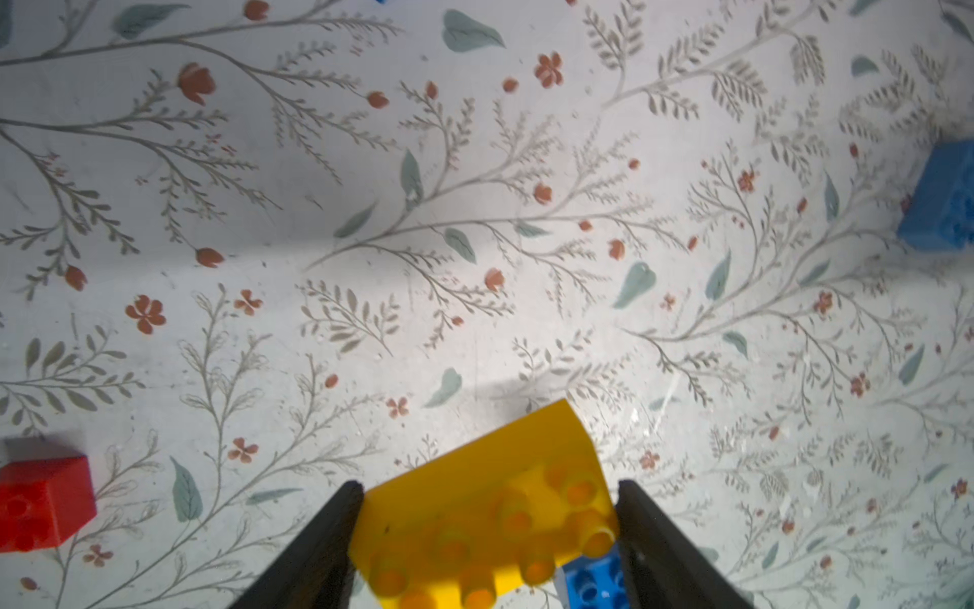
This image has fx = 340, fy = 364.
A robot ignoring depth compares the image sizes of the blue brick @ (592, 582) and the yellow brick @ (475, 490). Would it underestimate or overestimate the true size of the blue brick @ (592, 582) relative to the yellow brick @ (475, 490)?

underestimate

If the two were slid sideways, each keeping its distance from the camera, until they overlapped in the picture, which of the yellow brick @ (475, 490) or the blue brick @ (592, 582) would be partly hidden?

the blue brick

